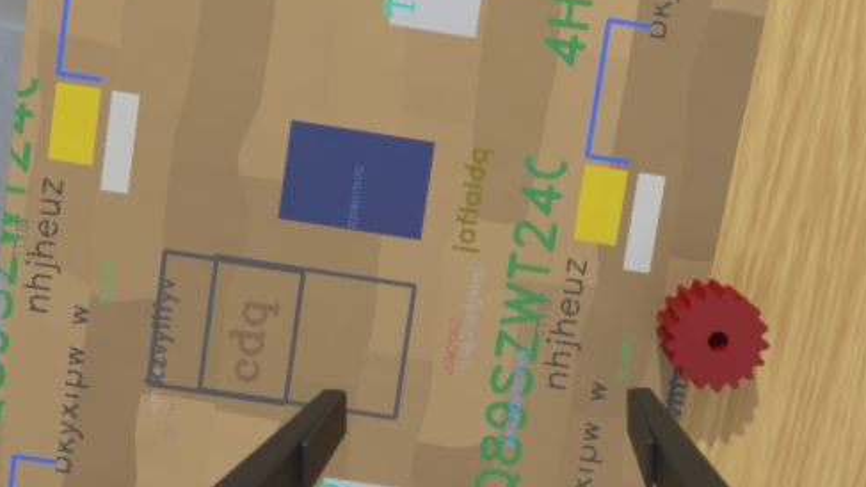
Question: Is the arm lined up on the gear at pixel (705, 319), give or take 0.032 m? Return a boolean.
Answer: False

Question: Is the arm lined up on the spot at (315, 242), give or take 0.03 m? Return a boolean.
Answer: False

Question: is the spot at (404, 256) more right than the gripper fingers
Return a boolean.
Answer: False

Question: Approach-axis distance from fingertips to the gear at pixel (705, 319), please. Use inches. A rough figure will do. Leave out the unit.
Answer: 2

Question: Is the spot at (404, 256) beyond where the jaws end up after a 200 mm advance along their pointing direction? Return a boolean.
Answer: False

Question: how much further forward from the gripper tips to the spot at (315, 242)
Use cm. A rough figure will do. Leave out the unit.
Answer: 8

